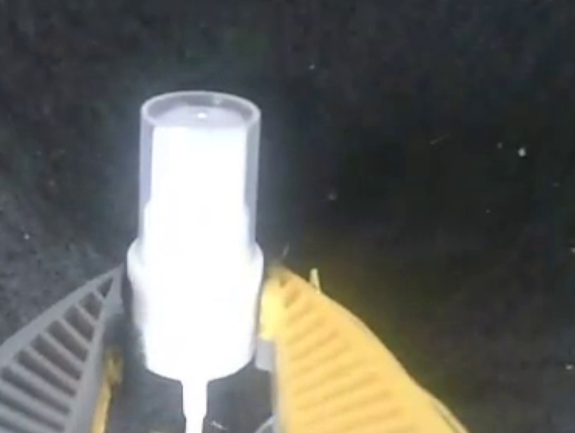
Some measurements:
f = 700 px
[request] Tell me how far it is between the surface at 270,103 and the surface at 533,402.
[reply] 8.4 cm.
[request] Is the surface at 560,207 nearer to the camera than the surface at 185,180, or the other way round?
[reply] The surface at 185,180.
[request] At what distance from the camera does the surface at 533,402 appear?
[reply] 15.1 cm.
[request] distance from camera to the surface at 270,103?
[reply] 11.8 cm.
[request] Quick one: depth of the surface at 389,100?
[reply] 11.9 cm.
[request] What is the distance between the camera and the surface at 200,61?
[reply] 11.4 cm.
